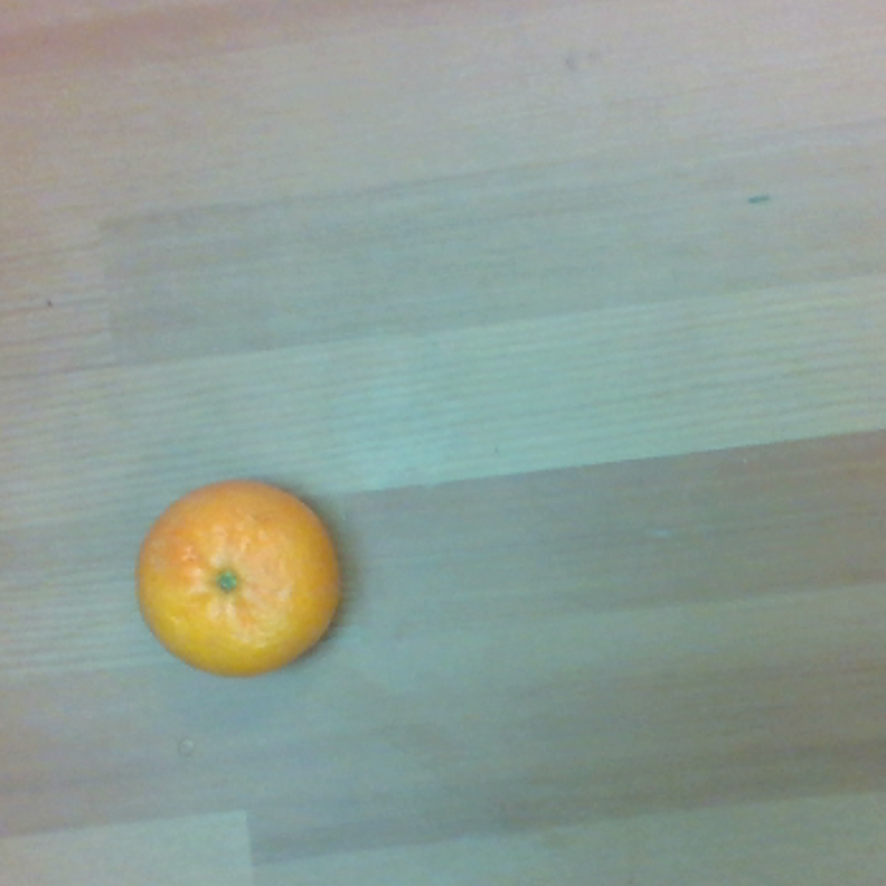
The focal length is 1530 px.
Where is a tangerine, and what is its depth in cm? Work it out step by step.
Pixel: (239, 590)
Endpoints: (138, 577), (338, 577)
Size in pixels = 338 - 138 = 200 px
True size: about 5.3 cm
Depth = focal length * true size / size in pixels = 1530 * 5.3 / 200 = 40.5 cm
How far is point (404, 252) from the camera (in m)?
0.44
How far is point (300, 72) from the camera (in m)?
0.44
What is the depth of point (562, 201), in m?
0.44
